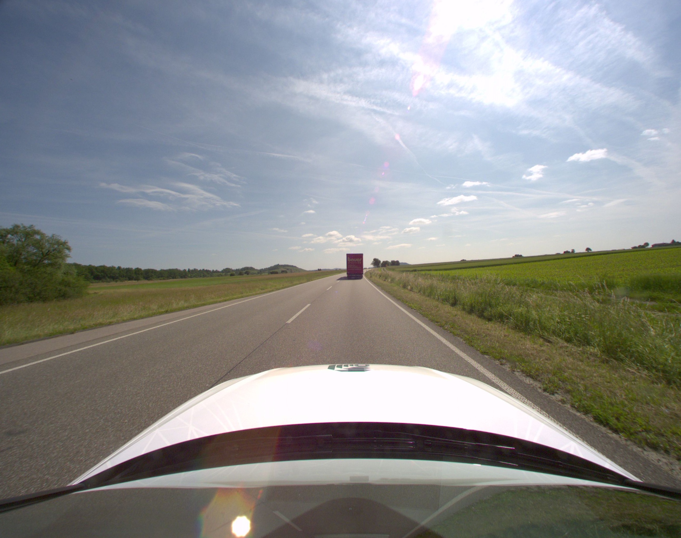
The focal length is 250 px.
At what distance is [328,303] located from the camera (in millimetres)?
11462

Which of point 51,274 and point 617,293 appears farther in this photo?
point 51,274

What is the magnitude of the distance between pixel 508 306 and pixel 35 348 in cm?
1162

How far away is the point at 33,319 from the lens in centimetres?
1331

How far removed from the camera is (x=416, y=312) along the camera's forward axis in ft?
29.0

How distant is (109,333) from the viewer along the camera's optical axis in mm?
6954

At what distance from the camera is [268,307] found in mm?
10814

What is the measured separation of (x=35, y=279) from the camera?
3517cm

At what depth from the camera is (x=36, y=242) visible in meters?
45.4

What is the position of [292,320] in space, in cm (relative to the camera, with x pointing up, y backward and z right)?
(-157, -768, -159)

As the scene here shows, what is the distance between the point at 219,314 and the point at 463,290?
9515 mm

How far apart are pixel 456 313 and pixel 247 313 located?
726cm

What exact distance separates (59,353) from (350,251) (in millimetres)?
34114

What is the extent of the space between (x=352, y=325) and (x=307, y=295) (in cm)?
899

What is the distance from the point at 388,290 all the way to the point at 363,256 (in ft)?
67.7

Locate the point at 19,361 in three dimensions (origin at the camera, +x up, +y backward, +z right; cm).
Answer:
(-170, -465, -594)

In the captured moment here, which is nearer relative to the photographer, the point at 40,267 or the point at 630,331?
the point at 630,331

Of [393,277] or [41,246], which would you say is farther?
[41,246]

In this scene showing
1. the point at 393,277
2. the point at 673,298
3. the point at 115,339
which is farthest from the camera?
the point at 393,277

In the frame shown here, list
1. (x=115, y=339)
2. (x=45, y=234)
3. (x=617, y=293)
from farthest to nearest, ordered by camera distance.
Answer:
(x=45, y=234), (x=617, y=293), (x=115, y=339)

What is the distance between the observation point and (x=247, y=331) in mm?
6372

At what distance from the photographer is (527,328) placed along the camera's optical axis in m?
6.07

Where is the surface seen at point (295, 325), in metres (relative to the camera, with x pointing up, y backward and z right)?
(-1.57, -6.97, -1.37)
